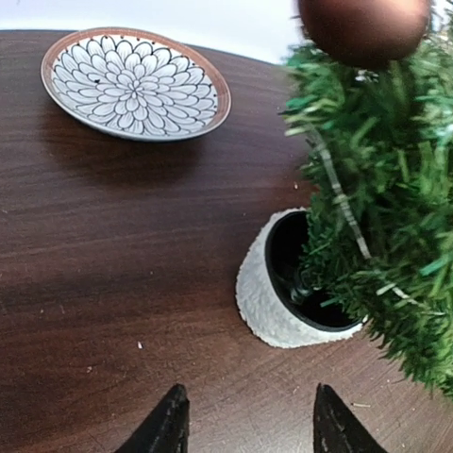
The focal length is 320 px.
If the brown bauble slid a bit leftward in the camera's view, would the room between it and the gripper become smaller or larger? smaller
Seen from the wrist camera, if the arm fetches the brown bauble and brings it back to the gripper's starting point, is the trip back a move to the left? yes
